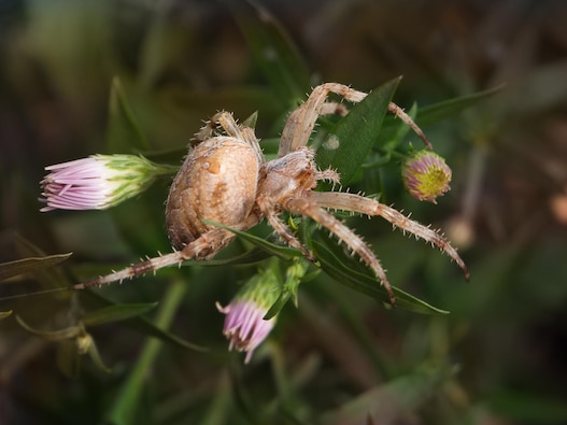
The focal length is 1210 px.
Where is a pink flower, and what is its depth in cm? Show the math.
Pixel: (98, 181)
Opposite edges: (42, 192), (174, 168)
Size in pixels = √((174 − 42)² + (192 − 168)²) = 134 px
Real size ≈ 1.1 cm
Distance = focal length × real size ÷ size in pixels = 1210 × 1.1 ÷ 134 = 9.9 cm
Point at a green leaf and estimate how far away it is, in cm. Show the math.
Pixel: (365, 280)
Opposite edges: (311, 248), (447, 313)
Size in pixels = √((447 − 311)² + (313 − 248)²) = 151 px
Real size ≈ 1.2 cm
Distance = focal length × real size ÷ size in pixels = 1210 × 1.2 ÷ 151 = 9.6 cm
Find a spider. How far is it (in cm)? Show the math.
Pixel: (267, 189)
Opposite edges: (73, 286), (428, 147)
Size in pixels = √((428 − 73)² + (286 − 147)²) = 381 px
Real size ≈ 3.2 cm
Distance = focal length × real size ÷ size in pixels = 1210 × 3.2 ÷ 381 = 10.2 cm
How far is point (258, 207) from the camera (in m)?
0.103
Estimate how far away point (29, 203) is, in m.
0.121
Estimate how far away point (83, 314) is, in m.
0.106
